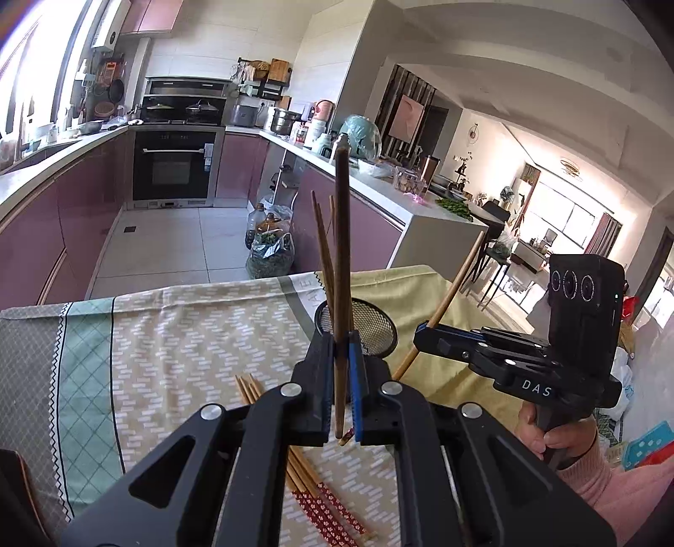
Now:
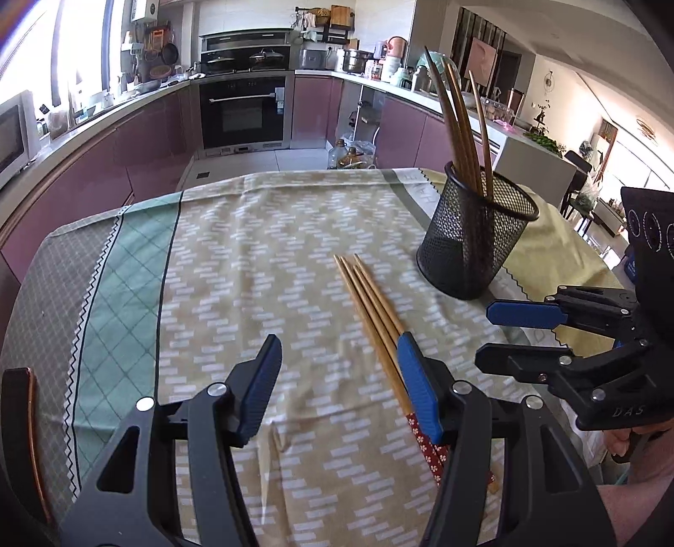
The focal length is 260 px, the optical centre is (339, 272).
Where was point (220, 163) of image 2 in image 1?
[146, 217]
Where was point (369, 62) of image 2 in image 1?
[295, 124]
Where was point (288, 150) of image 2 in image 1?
[211, 209]
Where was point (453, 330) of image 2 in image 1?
hidden
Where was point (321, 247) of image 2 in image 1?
[224, 366]
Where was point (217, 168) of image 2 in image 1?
[144, 222]
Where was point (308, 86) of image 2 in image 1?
[236, 144]
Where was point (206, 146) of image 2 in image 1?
[134, 197]
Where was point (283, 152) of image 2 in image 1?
[206, 210]
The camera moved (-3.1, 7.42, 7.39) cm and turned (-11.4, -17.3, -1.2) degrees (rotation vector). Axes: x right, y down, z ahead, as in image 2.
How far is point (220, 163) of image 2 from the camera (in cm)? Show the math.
Match in image 1: (146, 217)
Lens distortion: too large to triangulate
Estimated depth ≈ 195.5 cm
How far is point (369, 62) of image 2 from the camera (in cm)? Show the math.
Match in image 1: (295, 124)
Lens distortion: too large to triangulate
Estimated depth ≈ 147.3 cm
